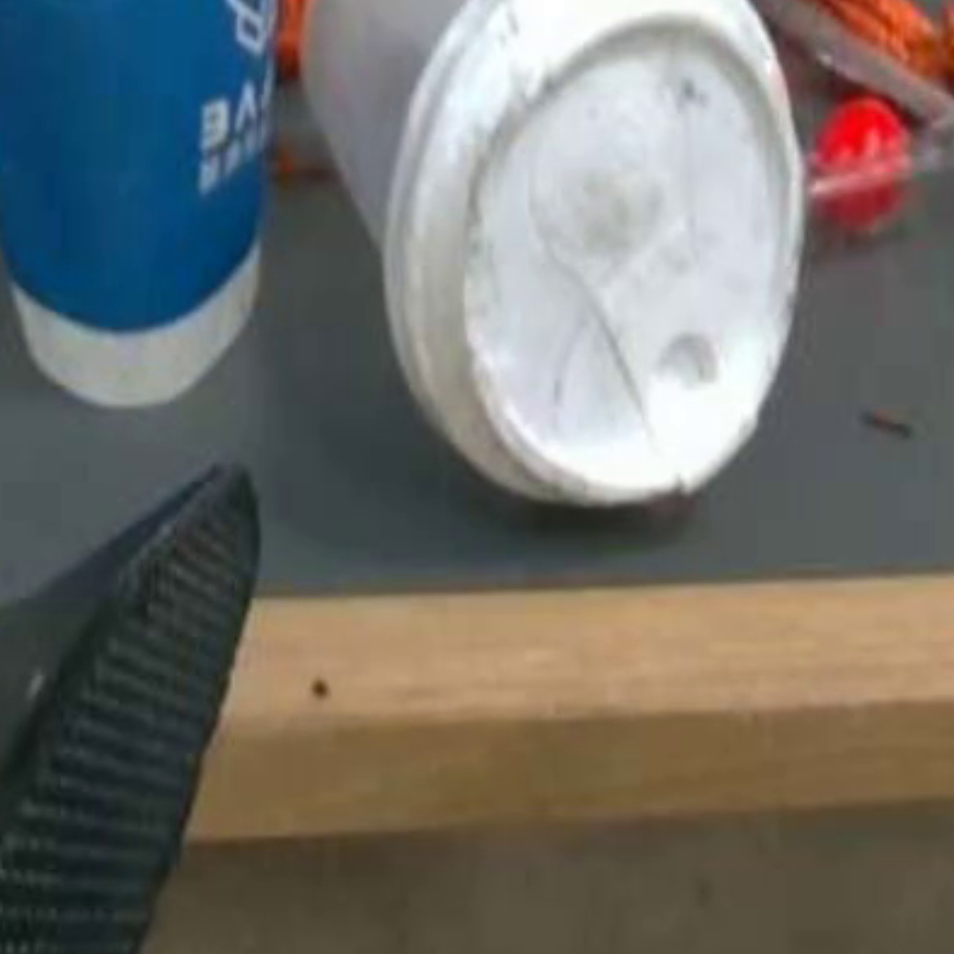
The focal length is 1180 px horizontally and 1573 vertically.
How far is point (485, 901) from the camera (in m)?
1.11
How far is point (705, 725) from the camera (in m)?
0.21
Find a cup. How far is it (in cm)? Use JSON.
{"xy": [558, 124], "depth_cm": 19.8}
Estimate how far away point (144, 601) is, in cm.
9.3
